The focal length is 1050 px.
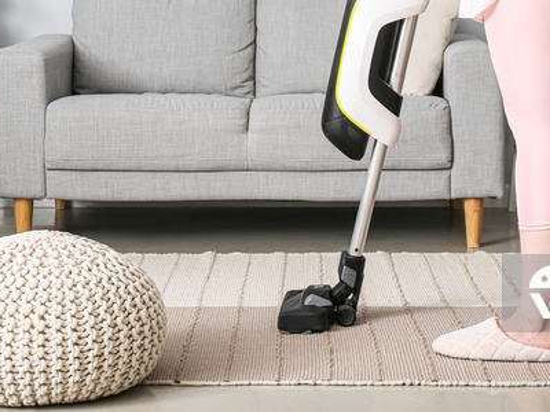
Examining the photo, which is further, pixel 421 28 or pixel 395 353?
pixel 421 28

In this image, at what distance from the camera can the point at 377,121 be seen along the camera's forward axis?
6.28 feet

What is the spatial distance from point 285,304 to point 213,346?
22cm

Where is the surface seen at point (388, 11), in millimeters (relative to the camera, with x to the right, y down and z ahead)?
(202, -347, 1871)

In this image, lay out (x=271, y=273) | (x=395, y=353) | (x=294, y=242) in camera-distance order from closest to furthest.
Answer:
(x=395, y=353), (x=271, y=273), (x=294, y=242)

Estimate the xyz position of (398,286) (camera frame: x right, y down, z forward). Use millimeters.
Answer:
(288, 188, 2454)

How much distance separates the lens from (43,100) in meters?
3.05

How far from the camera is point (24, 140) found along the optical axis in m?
3.05

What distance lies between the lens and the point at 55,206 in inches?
148

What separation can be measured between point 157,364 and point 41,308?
0.35 meters

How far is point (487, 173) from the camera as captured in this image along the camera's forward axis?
299 cm

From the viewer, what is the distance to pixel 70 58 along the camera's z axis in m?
3.45

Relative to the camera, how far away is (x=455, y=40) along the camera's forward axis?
3.36 m

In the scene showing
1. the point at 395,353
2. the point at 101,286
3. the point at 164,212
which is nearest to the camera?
the point at 101,286

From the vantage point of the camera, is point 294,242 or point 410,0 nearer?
point 410,0

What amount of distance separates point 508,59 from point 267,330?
2.34 ft

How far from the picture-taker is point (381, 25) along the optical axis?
1.87 meters

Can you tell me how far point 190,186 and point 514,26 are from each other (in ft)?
4.90

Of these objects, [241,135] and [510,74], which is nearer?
[510,74]

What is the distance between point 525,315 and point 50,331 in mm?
811

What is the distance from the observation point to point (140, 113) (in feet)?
9.87

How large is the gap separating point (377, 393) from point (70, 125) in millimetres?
1603

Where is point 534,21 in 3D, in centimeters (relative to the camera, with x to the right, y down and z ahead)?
(42, -30, 168)
